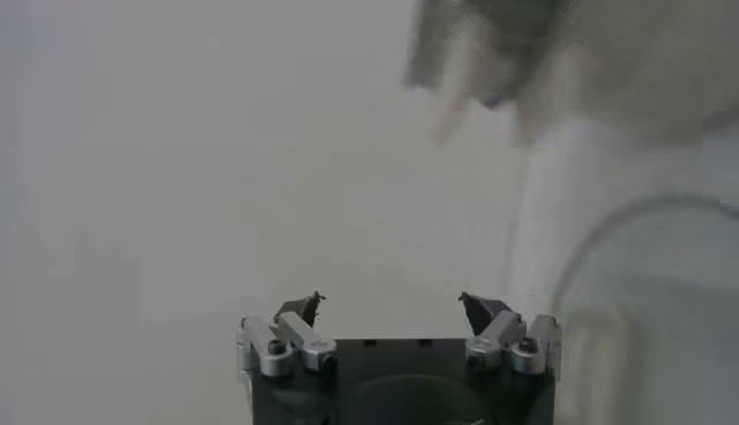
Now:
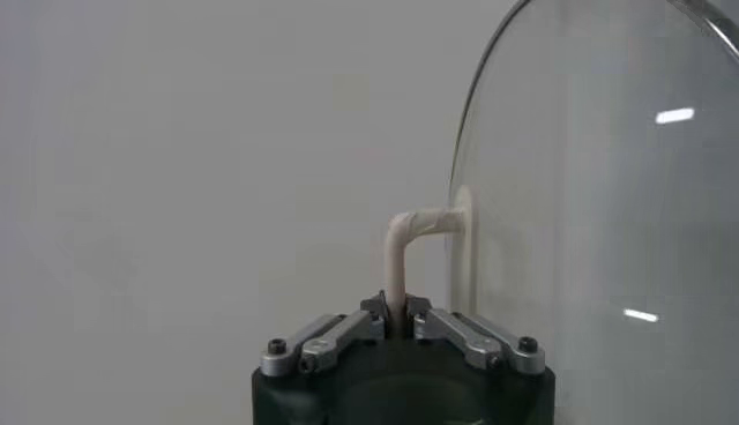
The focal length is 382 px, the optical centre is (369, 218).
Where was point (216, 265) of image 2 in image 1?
[184, 272]
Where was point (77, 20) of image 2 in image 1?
[95, 33]
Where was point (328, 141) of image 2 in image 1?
[303, 181]
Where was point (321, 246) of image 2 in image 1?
[281, 270]
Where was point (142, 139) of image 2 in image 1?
[136, 149]
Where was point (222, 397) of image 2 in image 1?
[167, 393]
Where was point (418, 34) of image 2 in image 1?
[393, 105]
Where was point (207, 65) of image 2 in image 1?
[207, 95]
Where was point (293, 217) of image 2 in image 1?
[261, 241]
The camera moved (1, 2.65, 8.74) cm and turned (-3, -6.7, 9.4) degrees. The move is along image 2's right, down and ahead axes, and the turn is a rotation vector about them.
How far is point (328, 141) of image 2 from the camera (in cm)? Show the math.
Same point in image 1: (303, 181)
Lens distortion: small
Without the rotation = (303, 181) rotated by (3, 6.7, -9.4) degrees = (341, 169)
Disparity in y = 169 − 141 = 28 px
Pixels from centre = 169 − 218 = -49 px
Depth = (focal length × move down − pixels from centre × move ahead) / disparity = (382 × 2.65 − (-49) × 8.74) / 28 = (1012.3 − (-428.26)) / 28 = 1440.56 / 28 = 51.4 cm
